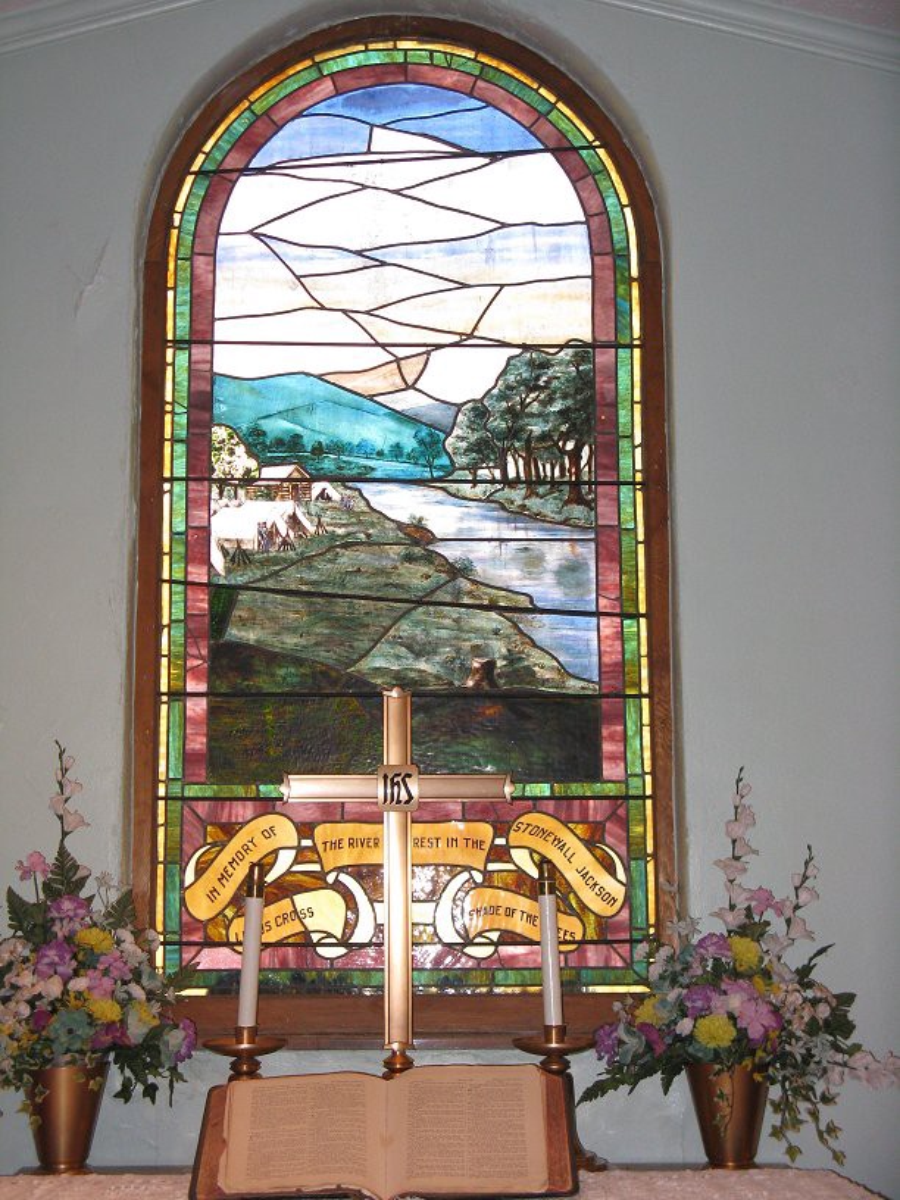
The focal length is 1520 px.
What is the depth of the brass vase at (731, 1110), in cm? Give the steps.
Endpoints: (734, 1066), (734, 1170)
Real span ≈ 23.2 cm
Apparent span = 1170 - 1066 = 104 px
Depth = focal length * real span / apparent span = 1520 * 23.2 / 104 = 339.1 cm
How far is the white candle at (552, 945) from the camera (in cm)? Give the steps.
Endpoints: (546, 861), (554, 1028)
Real span ≈ 34.2 cm
Apparent span = sqrt((554 - 546)^2 + (1028 - 861)^2) = 167 px
Depth = focal length * real span / apparent span = 1520 * 34.2 / 167 = 311.3 cm
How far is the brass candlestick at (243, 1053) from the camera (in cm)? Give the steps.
Endpoints: (202, 1044), (285, 1044)
Real span ≈ 16.5 cm
Apparent span = 285 - 202 = 83 px
Depth = focal length * real span / apparent span = 1520 * 16.5 / 83 = 302.2 cm
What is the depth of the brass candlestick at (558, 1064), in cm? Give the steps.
Endpoints: (537, 1033), (606, 1169)
Real span ≈ 29.8 cm
Apparent span = sqrt((606 - 537)^2 + (1169 - 1033)^2) = 153 px
Depth = focal length * real span / apparent span = 1520 * 29.8 / 153 = 296.1 cm
